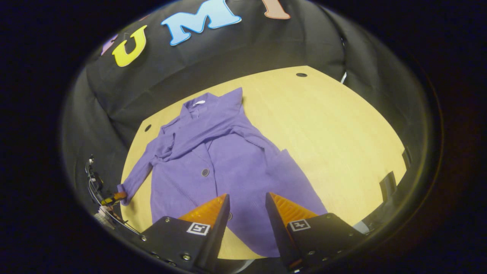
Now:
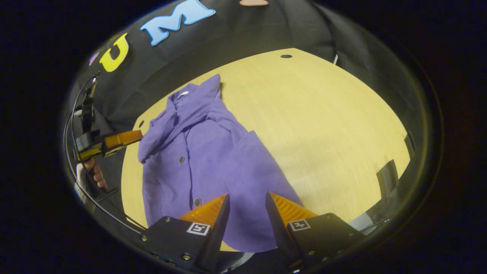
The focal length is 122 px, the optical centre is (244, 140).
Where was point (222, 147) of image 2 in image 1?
[253, 162]
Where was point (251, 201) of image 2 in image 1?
hidden
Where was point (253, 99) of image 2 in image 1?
[276, 117]
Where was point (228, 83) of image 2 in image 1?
[248, 97]
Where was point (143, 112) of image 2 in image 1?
[150, 116]
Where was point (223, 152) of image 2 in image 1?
[253, 167]
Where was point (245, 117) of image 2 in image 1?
[272, 135]
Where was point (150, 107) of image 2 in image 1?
[158, 111]
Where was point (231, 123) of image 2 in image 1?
[262, 140]
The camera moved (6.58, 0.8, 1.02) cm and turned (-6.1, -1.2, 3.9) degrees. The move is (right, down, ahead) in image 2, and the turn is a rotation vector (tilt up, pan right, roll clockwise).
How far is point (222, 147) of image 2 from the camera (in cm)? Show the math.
Same point in image 1: (253, 162)
Lens distortion: small
Corrected for the turn = (253, 162) rotated by (6.1, 1.2, -3.9) degrees = (256, 148)
Disparity in x = 256 - 222 = 34 px
Pixels from centre = 256 - 244 = 12 px
Depth = (focal length * move right - pixels from centre * move ahead) / disparity = (122 * 6.58 - 12 * 1.02) / 34 = (802.76 - 12.24) / 34 = 790.52 / 34 = 23.3 cm
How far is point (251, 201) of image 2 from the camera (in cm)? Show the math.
Same point in image 1: hidden, so can't triangulate
Estimated depth ≈ 15.8 cm
